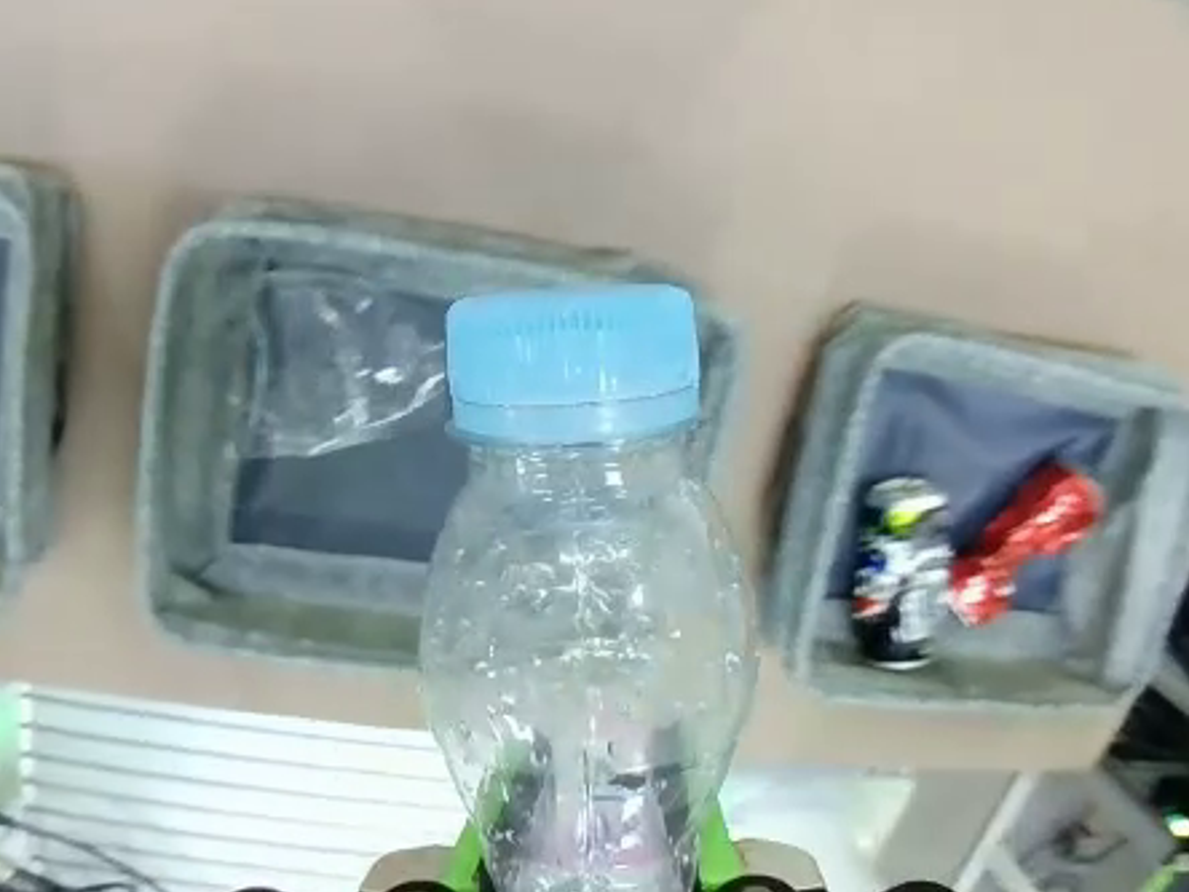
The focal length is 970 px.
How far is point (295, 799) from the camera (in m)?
0.799
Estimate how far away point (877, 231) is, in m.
0.535
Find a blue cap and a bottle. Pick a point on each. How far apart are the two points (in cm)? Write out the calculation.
Blue cap: at (558, 365), depth ≈ 10.4 cm
Bottle: at (587, 614), depth ≈ 10.4 cm
Difference across the image ≈ 2.7 cm
Depth difference = 10.4 - 10.4 = 0.0 cm
Total distance = √(difference across the image² + depth difference²) = √(2.7² + 0.0²) = 2.7 cm
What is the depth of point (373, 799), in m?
0.812
